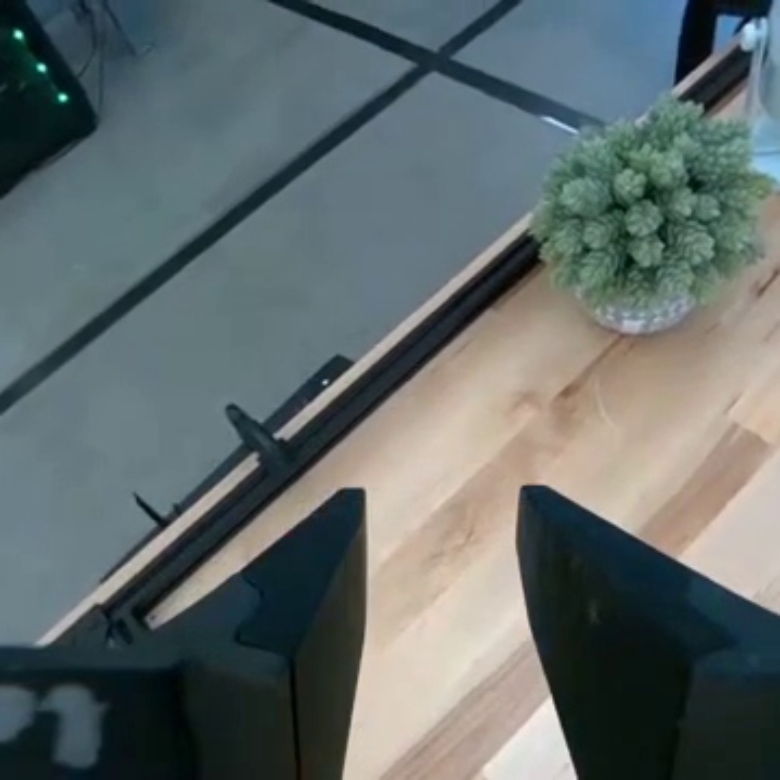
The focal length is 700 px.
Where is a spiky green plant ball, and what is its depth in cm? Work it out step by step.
Position in the image: (646, 217)
Opposite edges: (614, 123), (691, 296)
Span in pixels = √((691 − 614)² + (296 − 123)²) = 189 px
Actual span ≈ 11.8 cm
Depth = focal length × actual span / span in pixels = 700 × 11.8 / 189 = 43.7 cm
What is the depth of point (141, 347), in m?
1.831
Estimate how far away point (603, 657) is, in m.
0.077
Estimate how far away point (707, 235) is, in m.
0.413
